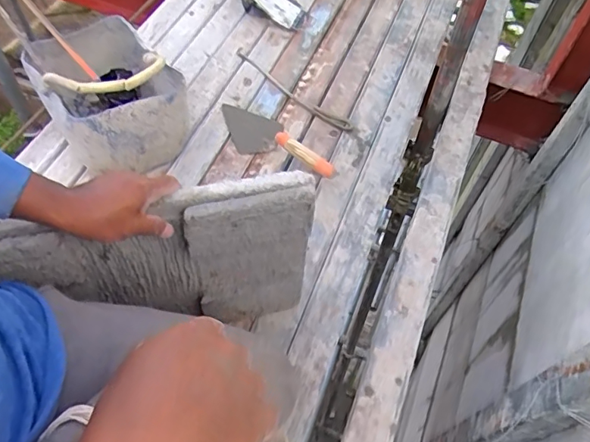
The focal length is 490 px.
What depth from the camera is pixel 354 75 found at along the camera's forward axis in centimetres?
133.1

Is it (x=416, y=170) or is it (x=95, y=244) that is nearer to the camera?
(x=95, y=244)

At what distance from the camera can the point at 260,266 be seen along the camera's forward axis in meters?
0.805

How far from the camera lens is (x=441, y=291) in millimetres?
2164

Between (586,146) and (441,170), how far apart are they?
0.326m

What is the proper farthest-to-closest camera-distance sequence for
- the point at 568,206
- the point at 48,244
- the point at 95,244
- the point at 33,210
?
the point at 568,206 → the point at 95,244 → the point at 48,244 → the point at 33,210

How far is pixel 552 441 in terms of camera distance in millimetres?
793

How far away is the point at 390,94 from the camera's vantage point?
1.285m

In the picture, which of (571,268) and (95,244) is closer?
(95,244)

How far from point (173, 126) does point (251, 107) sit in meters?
0.286

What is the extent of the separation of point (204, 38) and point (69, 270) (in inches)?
38.60

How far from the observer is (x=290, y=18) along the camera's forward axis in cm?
143.9

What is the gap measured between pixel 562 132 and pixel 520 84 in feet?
0.829

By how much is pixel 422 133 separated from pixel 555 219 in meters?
0.405

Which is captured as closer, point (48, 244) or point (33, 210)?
point (33, 210)

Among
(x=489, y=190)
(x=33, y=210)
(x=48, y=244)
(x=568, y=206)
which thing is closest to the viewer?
(x=33, y=210)

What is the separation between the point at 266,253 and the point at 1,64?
1.320 m

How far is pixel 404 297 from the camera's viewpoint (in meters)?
0.950

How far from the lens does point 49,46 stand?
1.107 metres

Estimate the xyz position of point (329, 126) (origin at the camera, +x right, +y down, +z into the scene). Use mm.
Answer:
(84, -234, 1197)

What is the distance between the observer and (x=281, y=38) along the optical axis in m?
1.407

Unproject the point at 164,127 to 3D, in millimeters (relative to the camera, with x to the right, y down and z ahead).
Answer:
(-269, -193, 1004)

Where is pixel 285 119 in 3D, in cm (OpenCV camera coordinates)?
(-2.3, -25.4, 122.0)
